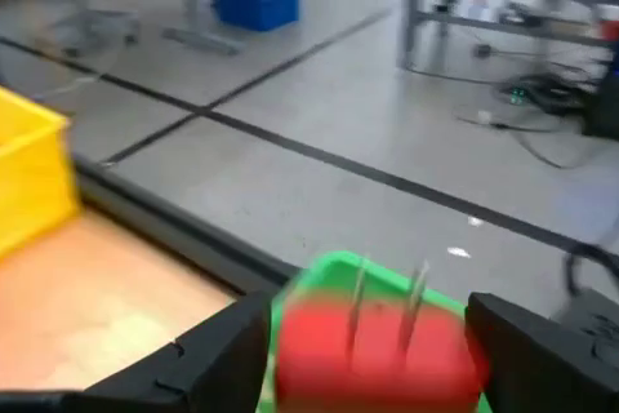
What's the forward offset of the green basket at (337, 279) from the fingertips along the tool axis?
0.9 inches

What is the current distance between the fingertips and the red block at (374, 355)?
0.9 inches

